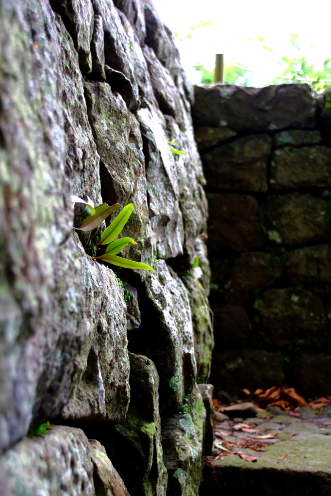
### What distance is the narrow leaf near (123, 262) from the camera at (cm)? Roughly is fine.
91 centimetres.

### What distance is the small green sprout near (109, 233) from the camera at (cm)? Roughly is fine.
90 centimetres.

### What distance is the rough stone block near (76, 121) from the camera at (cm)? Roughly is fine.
85 centimetres.

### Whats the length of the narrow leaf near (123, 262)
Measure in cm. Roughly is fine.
9 centimetres.

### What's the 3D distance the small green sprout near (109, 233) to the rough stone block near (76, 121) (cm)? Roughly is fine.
17 centimetres.

